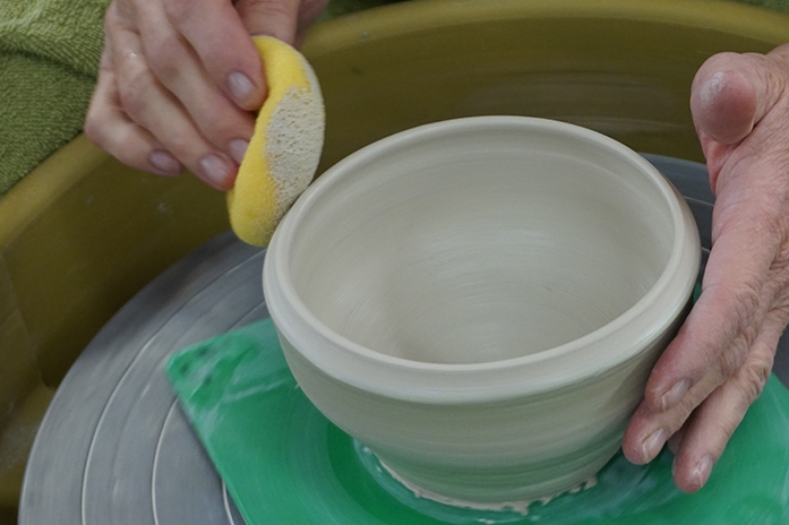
Depth estimate for the bowl rim near [504, 370], please. Use a full sentence.

The distance from the camera to the bowl rim near [504, 370] is 422 millimetres.

How far into the scene is the yellow sponge near [277, 145], counting from the camera? Use a full sentence.

The scene depth at the yellow sponge near [277, 145] is 485 millimetres.

In three-dimensional space, how far apart are the bowl rim near [504, 370] and the point at [785, 102]? Use a full sentence.

Measured in 3D, the distance from the bowl rim near [504, 370] to the point at [785, 102] is 178 millimetres.

